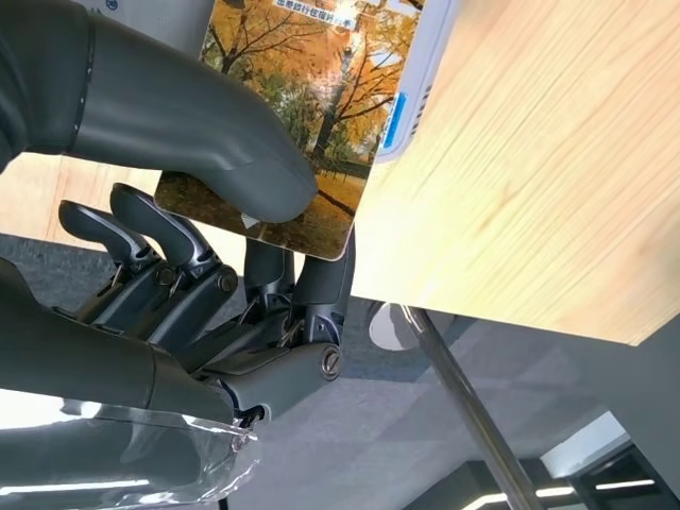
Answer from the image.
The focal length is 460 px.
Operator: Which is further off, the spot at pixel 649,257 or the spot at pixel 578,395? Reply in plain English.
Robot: Of the spot at pixel 649,257 and the spot at pixel 578,395, the camera is farther from the spot at pixel 578,395.
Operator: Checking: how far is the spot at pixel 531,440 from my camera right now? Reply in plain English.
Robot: The spot at pixel 531,440 has a depth from the camera of 9.4ft.
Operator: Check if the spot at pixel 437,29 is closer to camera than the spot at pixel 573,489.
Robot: Yes
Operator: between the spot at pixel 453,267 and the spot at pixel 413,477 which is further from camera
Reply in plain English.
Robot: Of the spot at pixel 453,267 and the spot at pixel 413,477, the more remote from the camera is the spot at pixel 413,477.
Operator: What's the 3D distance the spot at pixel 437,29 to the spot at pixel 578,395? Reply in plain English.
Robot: The straight-line distance between the spot at pixel 437,29 and the spot at pixel 578,395 is 9.4ft.
